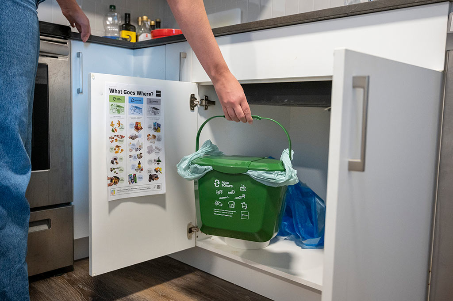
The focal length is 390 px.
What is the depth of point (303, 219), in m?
1.61
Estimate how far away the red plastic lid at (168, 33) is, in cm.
196.7
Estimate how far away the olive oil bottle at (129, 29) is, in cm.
222.5
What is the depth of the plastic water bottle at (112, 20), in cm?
226.2
